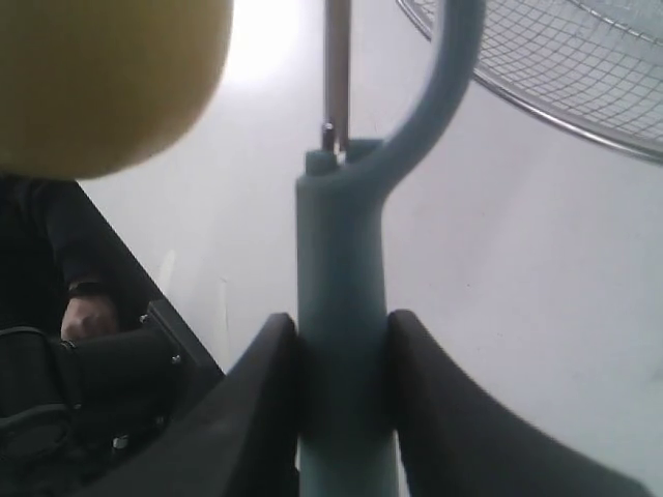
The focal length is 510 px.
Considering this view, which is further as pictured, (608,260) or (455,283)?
(455,283)

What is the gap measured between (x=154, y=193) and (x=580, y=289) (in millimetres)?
423

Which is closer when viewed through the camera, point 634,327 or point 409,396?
point 409,396

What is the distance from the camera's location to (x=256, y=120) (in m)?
0.418

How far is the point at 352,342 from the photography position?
3.97 inches

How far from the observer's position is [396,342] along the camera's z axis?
10.0 cm

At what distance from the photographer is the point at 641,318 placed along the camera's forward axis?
22.5 centimetres

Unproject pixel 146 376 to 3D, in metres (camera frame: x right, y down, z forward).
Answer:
(-0.150, 0.123, 0.419)

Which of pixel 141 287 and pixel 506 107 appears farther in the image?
pixel 141 287

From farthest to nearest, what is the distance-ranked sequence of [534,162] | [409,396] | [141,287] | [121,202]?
[121,202]
[141,287]
[534,162]
[409,396]

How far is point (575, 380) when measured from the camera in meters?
0.242

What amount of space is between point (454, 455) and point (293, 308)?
0.319 meters

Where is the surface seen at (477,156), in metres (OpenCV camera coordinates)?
(0.081, -0.038, 0.282)

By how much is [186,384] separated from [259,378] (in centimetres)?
38.4

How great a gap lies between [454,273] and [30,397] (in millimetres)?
300

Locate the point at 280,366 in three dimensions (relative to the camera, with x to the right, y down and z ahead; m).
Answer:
(-0.010, 0.027, 0.098)

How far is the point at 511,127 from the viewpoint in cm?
26.9

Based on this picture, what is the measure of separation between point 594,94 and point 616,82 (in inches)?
0.40

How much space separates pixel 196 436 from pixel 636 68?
0.794 feet

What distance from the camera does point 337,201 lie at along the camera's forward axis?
0.328 feet

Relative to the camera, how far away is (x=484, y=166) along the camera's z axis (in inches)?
10.97

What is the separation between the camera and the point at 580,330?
9.51 inches

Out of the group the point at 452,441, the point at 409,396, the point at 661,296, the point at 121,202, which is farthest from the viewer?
the point at 121,202
